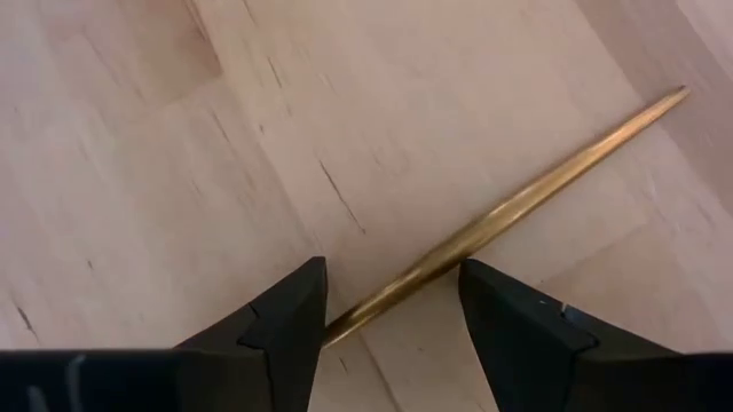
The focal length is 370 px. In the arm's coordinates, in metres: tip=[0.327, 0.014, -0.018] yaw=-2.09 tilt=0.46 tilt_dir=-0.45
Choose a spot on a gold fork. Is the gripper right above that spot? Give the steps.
Gold fork: pixel (505, 212)
Where the gripper would land: (398, 271)
Offset right in the image ≈ 0.030 m
Offset up in the image ≈ 0.017 m
Image right, in the arm's axes = (cos(yaw), sin(yaw)) = (cos(-2.09), sin(-2.09)) = (-0.496, -0.868)
Image up, in the arm's axes = (-sin(yaw), cos(yaw)) = (0.868, -0.496)
Move = offset right × image right + offset up × image up = 0.030 × (-0.496, -0.868) + 0.017 × (0.868, -0.496) = (0.000, -0.034) m
Goal = tip + move = (0.327, 0.014) + (0.000, -0.034) = (0.327, -0.020) m
Distance to move = √(0.000² + (-0.034)²) = 0.034 m
Lined up (within 0.02 m)? 0.034 ≥ 0.02, so no
